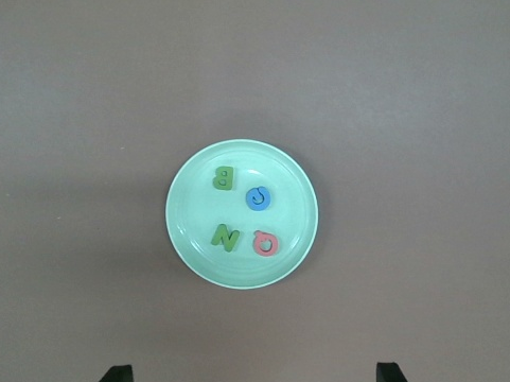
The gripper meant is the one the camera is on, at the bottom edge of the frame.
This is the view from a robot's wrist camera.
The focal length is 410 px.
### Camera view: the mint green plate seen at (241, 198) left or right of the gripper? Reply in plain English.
To reach the mint green plate seen at (241, 198), the hand has to go left.

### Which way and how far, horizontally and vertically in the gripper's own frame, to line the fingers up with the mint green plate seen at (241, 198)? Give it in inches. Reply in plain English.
The sideways and vertical offset from the gripper's axis to the mint green plate seen at (241, 198) is 1.6 in left and 1.7 in up.

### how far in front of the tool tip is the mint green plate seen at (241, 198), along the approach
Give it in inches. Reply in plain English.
Only counting the approach direction, the mint green plate seen at (241, 198) is forward of the fingertip plane by 15.6 in.

